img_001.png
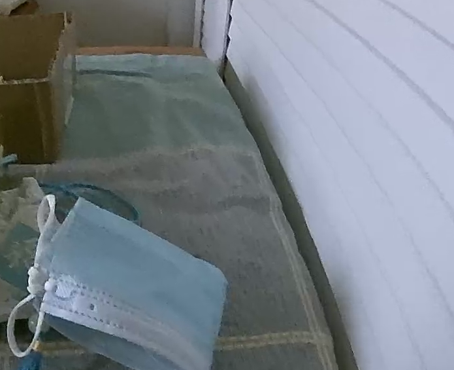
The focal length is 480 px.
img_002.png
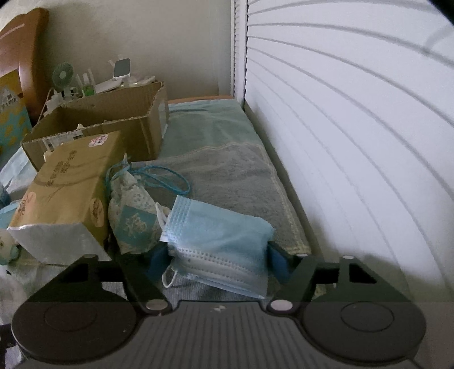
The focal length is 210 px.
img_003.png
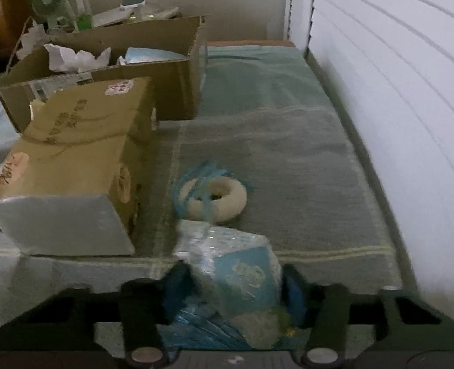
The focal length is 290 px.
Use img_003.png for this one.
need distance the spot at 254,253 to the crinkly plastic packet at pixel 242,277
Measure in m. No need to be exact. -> 0.01
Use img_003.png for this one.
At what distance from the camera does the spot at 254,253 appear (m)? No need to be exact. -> 0.12
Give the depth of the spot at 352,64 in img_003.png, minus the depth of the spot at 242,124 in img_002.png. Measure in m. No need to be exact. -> -0.04
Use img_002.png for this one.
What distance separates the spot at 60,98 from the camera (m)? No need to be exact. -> 0.63
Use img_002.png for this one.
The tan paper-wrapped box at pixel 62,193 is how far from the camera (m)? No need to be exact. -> 0.13
